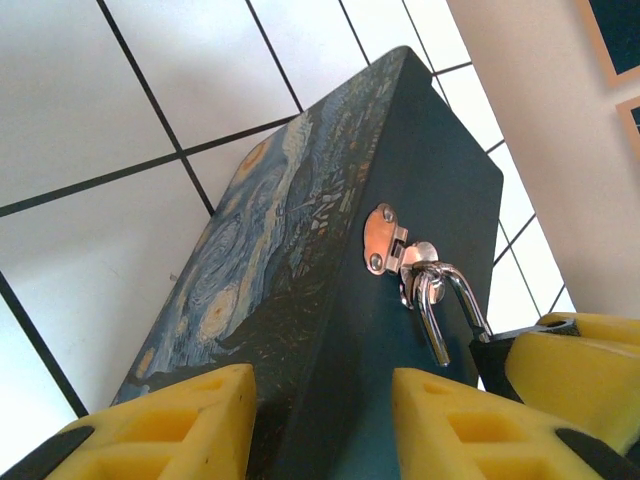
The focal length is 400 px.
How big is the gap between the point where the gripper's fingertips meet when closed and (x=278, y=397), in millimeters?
11

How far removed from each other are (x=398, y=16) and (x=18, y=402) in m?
0.42

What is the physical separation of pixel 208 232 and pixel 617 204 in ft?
1.64

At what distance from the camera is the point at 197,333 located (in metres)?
0.14

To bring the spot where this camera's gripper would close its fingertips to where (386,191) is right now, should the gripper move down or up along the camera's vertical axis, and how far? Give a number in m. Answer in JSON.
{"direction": "up", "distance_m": 0.049}

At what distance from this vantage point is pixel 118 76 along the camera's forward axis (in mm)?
207

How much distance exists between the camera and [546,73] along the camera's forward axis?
0.46m

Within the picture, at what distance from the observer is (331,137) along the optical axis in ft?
0.48

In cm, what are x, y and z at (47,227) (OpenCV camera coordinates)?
(-12.0, -0.7, 17.4)

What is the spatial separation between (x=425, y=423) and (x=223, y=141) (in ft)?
0.68

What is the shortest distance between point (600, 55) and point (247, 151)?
0.43m

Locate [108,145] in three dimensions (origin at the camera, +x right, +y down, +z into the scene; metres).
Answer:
(-0.105, -0.049, 0.197)

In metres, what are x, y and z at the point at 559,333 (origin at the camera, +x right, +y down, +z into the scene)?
(0.069, 0.026, 0.112)

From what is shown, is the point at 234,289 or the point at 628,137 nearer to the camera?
the point at 234,289

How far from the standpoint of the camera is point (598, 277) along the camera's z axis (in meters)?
0.52

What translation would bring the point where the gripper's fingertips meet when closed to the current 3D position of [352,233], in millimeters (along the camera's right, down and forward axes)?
(8, -37, 12)

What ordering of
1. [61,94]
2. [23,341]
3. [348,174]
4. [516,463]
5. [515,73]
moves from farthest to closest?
1. [515,73]
2. [61,94]
3. [23,341]
4. [348,174]
5. [516,463]

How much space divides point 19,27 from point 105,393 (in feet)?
0.57

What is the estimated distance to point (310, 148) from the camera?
0.16m

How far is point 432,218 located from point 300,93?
190 millimetres

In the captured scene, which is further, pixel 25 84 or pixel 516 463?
pixel 25 84

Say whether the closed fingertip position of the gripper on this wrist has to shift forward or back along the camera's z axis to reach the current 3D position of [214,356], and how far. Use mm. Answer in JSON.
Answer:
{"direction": "forward", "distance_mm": 30}

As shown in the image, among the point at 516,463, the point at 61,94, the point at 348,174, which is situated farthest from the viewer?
the point at 61,94

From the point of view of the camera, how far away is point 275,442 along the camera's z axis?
82 millimetres

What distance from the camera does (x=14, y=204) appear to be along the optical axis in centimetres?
16.8

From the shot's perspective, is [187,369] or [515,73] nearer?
[187,369]

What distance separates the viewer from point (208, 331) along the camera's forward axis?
13.8 centimetres
